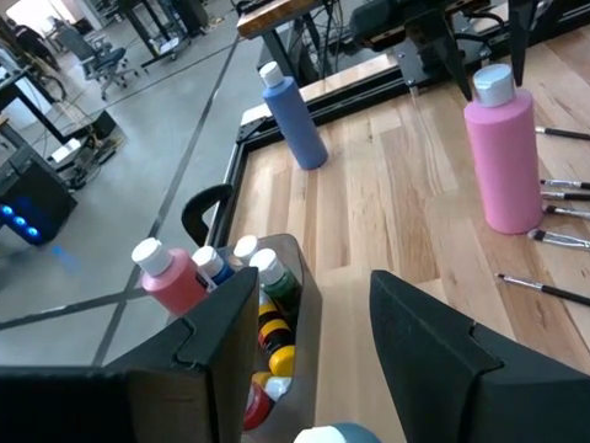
Query: Give the small pink paint bottle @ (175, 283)'s location relative to the fingertip point as (x, y, z) in inches; axes follow the camera with x right, y down, z forward.
Result: (-4.0, 1.3, 9.4)
